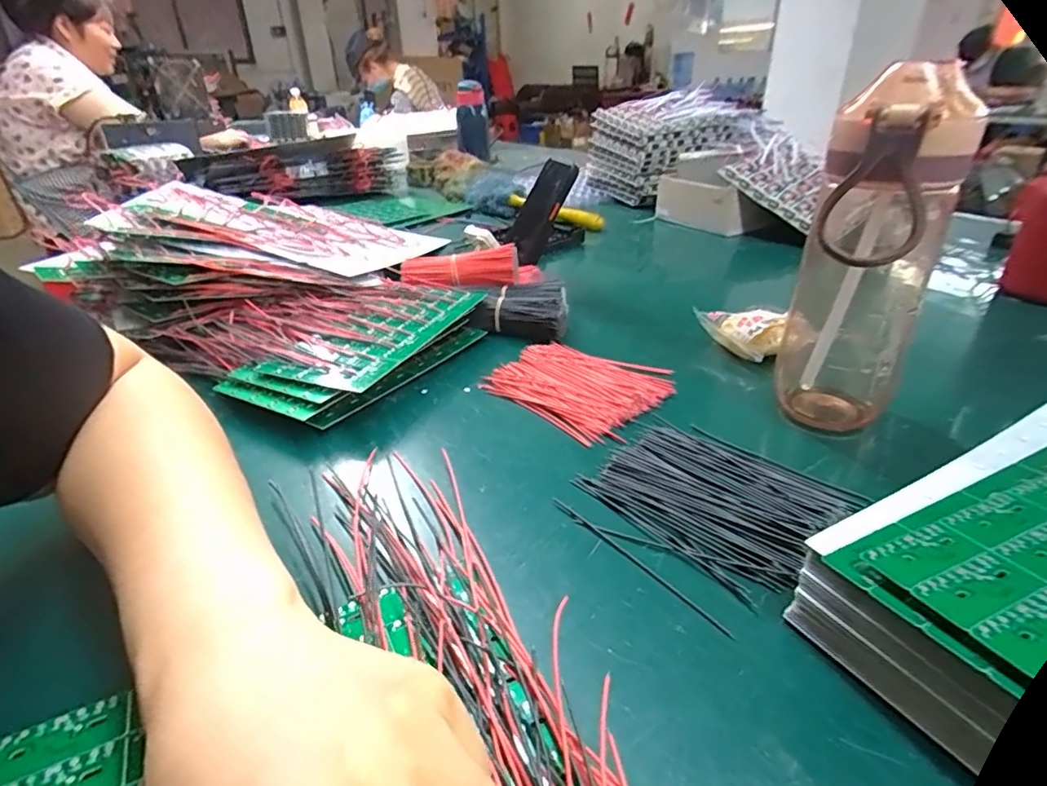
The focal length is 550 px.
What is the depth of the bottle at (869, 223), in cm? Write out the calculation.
Opposite edges: (931, 62), (805, 427)
True span ~ 23.4 cm
Span in the image = sqrt((931 - 805)**2 + (427 - 62)**2) = 386 px
Distance = focal length * true span / span in the image = 550 * 23.4 / 386 = 33.3 cm
